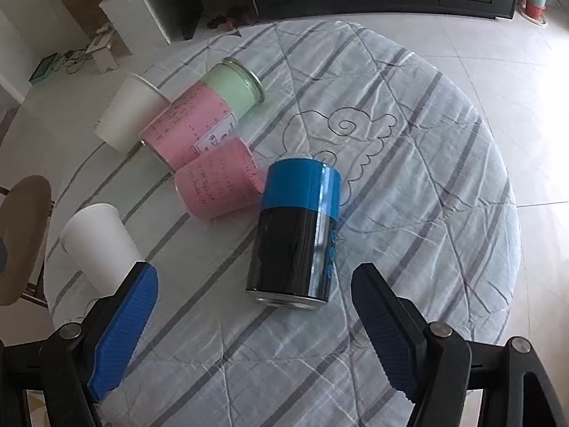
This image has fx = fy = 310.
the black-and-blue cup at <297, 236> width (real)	0.059 metres.
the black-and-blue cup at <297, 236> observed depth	0.221 metres.
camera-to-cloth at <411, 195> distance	0.264 metres.
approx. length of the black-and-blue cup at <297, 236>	0.113 metres.
